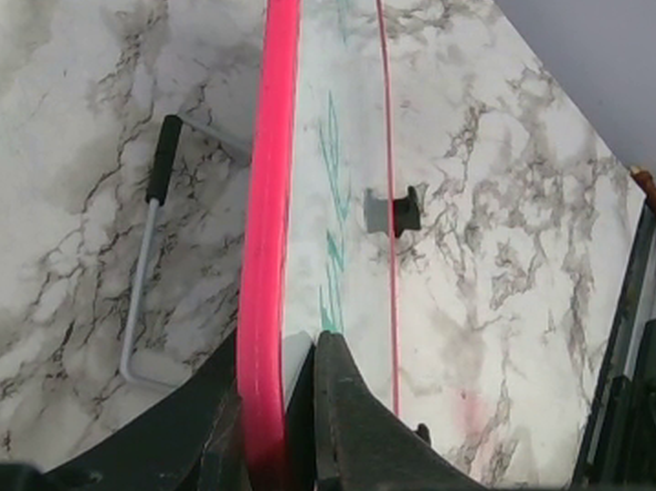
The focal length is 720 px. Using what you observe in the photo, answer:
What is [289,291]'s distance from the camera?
117 millimetres

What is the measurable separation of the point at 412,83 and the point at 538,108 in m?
0.181

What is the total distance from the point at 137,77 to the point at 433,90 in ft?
0.883

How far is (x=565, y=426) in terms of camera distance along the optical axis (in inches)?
19.90

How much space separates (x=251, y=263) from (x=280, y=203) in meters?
0.012

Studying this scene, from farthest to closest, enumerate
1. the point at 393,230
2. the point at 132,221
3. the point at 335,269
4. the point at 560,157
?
1. the point at 560,157
2. the point at 393,230
3. the point at 132,221
4. the point at 335,269

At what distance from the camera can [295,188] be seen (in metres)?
0.128

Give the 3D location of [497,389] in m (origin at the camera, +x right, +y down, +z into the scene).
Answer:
(0.113, 0.096, 0.475)

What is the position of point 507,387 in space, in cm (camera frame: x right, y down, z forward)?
(12.0, 9.6, 48.1)

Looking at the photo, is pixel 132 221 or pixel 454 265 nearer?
pixel 132 221

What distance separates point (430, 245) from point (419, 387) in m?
0.107

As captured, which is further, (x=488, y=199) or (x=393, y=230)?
(x=488, y=199)

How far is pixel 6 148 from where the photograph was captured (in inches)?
12.64

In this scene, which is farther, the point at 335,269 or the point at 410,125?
the point at 410,125

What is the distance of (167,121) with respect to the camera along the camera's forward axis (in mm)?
382

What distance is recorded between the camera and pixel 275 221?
4.57 inches

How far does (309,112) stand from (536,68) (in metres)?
0.629

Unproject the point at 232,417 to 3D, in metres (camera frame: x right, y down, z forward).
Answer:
(-0.013, 0.024, 0.098)

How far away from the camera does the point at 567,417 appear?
511mm

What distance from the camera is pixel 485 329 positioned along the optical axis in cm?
49.3

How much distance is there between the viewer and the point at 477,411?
453mm

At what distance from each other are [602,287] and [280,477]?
0.573 meters

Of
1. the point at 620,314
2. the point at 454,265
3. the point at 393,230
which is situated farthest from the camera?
the point at 620,314
